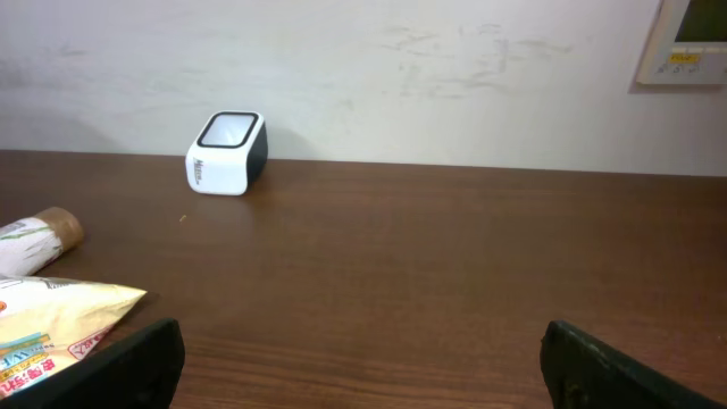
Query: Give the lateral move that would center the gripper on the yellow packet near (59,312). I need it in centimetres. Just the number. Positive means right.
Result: -21.5
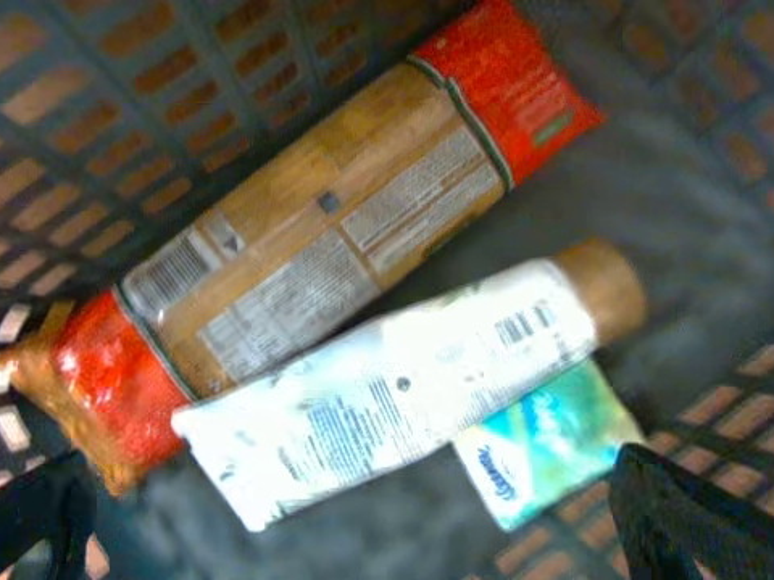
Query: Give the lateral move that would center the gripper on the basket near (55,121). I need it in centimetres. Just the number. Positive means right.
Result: -10.3
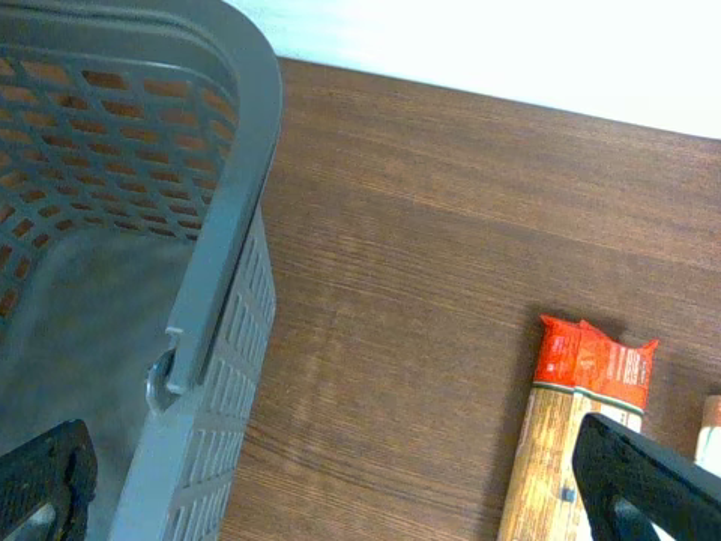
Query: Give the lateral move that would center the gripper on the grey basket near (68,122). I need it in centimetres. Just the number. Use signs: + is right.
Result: -17.4
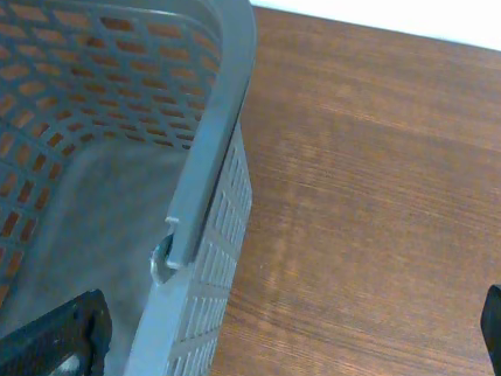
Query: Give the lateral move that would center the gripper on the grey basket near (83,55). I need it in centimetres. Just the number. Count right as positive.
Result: -18.1
